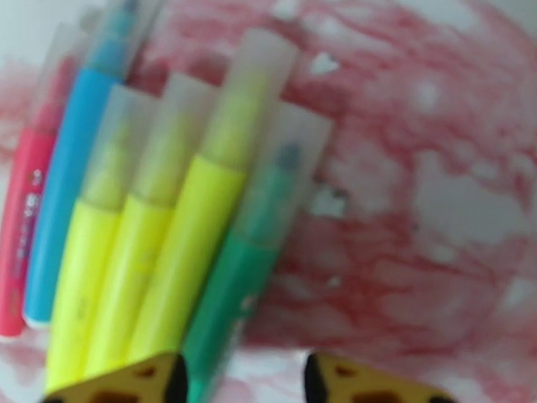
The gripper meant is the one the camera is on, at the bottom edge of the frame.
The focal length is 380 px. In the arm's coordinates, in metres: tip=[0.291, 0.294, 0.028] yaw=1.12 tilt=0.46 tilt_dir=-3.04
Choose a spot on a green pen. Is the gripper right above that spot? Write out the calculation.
Green pen: pixel (227, 289)
Spot straight below the gripper: (273, 339)
Offset right in the picture ≈ -0.010 m
Offset up in the picture ≈ 0.021 m
Picture right, in the arm's axes = (cos(yaw), sin(yaw)) = (cos(1.12), sin(1.12)) = (0.436, 0.900)
Picture up, in the arm's axes = (-sin(yaw), cos(yaw)) = (-0.900, 0.436)
Move = offset right × picture right + offset up × picture up = -0.010 × (0.436, 0.900) + 0.021 × (-0.900, 0.436) = (-0.023, 0.000) m
Target = tip + move = (0.291, 0.294) + (-0.023, 0.000) = (0.268, 0.294) m
Distance to move = √((-0.023)² + 0.000²) = 0.023 m
Lined up (within 0.02 m)? 0.023 ≥ 0.02, so no
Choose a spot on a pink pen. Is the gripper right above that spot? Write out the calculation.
Pink pen: pixel (23, 225)
Spot straight below the gripper: (273, 339)
Offset right in the picture ≈ -0.085 m
Offset up in the picture ≈ 0.034 m
Picture right, in the arm's axes = (cos(yaw), sin(yaw)) = (cos(1.12), sin(1.12)) = (0.436, 0.900)
Picture up, in the arm's axes = (-sin(yaw), cos(yaw)) = (-0.900, 0.436)
Move = offset right × picture right + offset up × picture up = -0.085 × (0.436, 0.900) + 0.034 × (-0.900, 0.436) = (-0.068, -0.062) m
Target = tip + move = (0.291, 0.294) + (-0.068, -0.062) = (0.223, 0.232) m
Distance to move = √((-0.068)² + (-0.062)²) = 0.092 m
Lined up (within 0.02 m)? 0.092 ≥ 0.02, so no
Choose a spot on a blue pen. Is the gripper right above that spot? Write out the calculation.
Blue pen: pixel (64, 198)
Spot straight below the gripper: (273, 339)
Offset right in the picture ≈ -0.063 m
Offset up in the picture ≈ 0.044 m
Picture right, in the arm's axes = (cos(yaw), sin(yaw)) = (cos(1.12), sin(1.12)) = (0.436, 0.900)
Picture up, in the arm's axes = (-sin(yaw), cos(yaw)) = (-0.900, 0.436)
Move = offset right × picture right + offset up × picture up = -0.063 × (0.436, 0.900) + 0.044 × (-0.900, 0.436) = (-0.067, -0.038) m
Target = tip + move = (0.291, 0.294) + (-0.067, -0.038) = (0.224, 0.256) m
Distance to move = √((-0.067)² + (-0.038)²) = 0.077 m
Lined up (within 0.02 m)? 0.077 ≥ 0.02, so no
